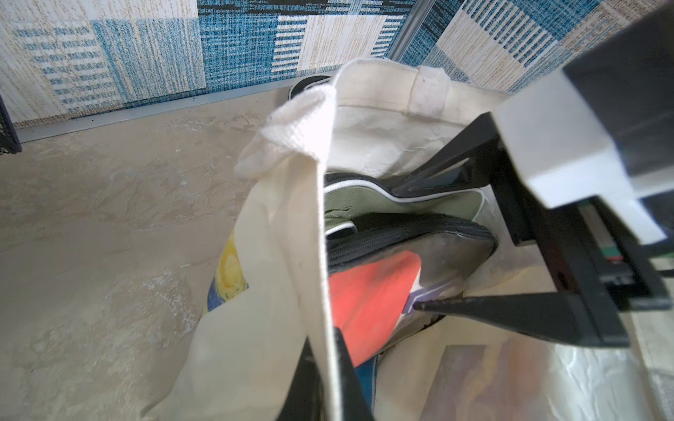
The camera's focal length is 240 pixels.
Looking at this photo, what's the depth of point column 259, row 27? A rough figure will do. -> Roughly 16 inches.
what depth is point column 297, row 129 at
A rough figure will do. -> Roughly 3 inches.
How far back from the lens is point column 105, row 92? A rough figure will do. -> Roughly 13 inches.
How much distance separates the camera from point column 599, row 83? A rough figure will do. -> Roughly 3 inches.
What's the camera's distance to point column 188, row 187? A rough figure will do. -> Roughly 13 inches.
Estimate the camera's range to point column 578, row 112. A rough figure will do. -> Roughly 3 inches.
